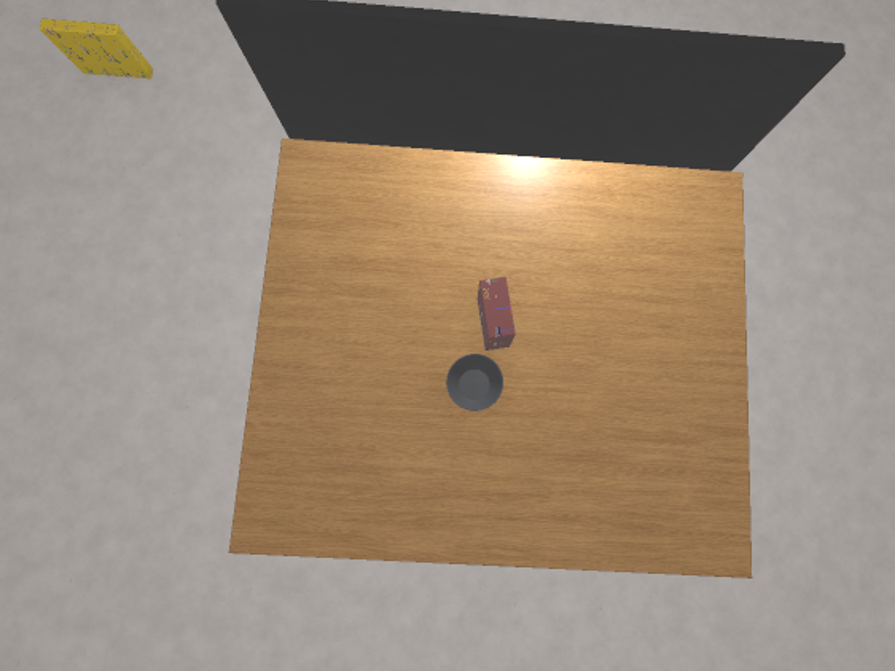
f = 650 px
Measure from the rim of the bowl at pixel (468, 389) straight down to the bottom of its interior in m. 0.046 metres
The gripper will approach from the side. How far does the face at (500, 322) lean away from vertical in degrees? 90°
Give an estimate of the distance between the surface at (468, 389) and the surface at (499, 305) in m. 0.198 metres
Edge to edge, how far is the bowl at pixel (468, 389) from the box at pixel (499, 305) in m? 0.016 metres
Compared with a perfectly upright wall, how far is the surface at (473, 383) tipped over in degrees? 90°
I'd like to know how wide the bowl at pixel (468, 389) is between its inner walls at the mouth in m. 0.100 metres
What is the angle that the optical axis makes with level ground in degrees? 80°
